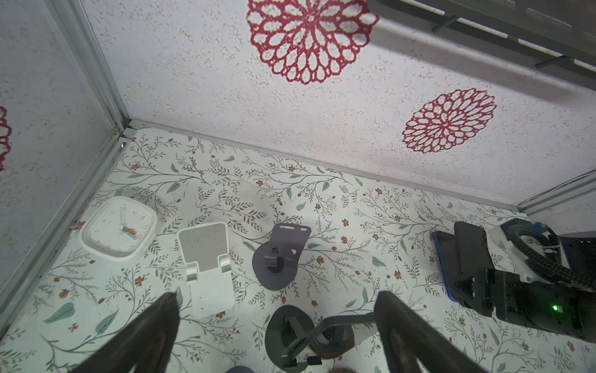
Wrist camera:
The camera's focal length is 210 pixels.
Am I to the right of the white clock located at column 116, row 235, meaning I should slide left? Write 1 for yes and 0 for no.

1

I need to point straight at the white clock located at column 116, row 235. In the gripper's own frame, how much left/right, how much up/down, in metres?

Left by 0.262 m, down by 0.126 m.

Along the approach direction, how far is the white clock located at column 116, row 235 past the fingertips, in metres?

0.197 m.

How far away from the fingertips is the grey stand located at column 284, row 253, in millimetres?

247 mm.

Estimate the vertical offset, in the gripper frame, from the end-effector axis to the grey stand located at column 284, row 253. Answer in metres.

Down by 0.156 m.

